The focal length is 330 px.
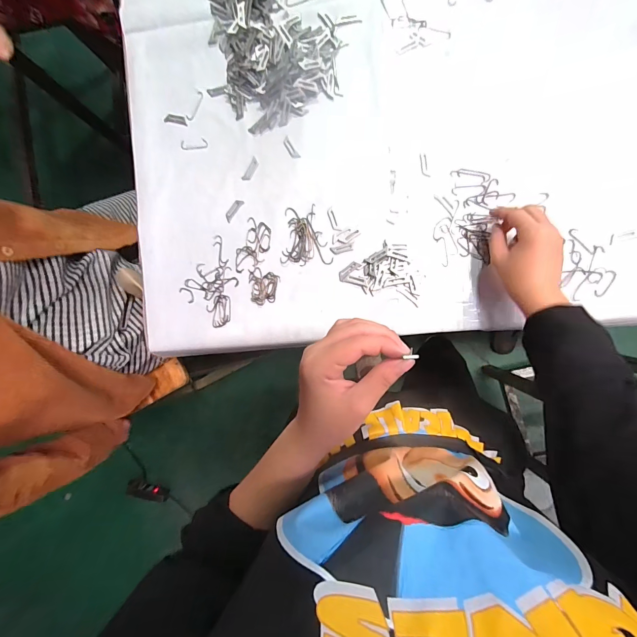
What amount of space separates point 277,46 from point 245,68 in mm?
52

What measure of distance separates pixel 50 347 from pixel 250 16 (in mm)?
518

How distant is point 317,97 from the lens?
45.8cm

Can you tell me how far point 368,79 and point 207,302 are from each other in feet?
1.247

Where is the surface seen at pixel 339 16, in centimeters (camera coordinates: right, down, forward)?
(2.9, -41.4, 45.5)

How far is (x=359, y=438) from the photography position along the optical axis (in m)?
0.342

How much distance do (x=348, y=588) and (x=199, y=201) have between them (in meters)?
0.477

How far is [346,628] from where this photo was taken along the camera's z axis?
153 mm

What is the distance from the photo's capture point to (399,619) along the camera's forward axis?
0.522ft

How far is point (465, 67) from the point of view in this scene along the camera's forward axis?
1.425 ft

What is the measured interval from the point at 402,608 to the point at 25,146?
1534mm

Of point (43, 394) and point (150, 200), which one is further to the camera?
point (150, 200)

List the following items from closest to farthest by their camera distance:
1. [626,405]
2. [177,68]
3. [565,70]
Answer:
1. [626,405]
2. [565,70]
3. [177,68]

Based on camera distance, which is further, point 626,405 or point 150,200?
point 150,200

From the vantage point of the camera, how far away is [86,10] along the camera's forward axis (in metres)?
0.689

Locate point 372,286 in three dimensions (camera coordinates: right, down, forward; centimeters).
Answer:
(7.2, -4.3, 44.5)

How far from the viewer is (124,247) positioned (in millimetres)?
608

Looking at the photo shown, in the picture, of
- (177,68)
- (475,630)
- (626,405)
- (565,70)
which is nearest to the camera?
(475,630)

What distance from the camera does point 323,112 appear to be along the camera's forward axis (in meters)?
0.460

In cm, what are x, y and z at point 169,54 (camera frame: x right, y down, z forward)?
(-21.7, -38.4, 48.5)

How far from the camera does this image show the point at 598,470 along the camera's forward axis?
0.268 meters

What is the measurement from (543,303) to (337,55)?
41.6cm
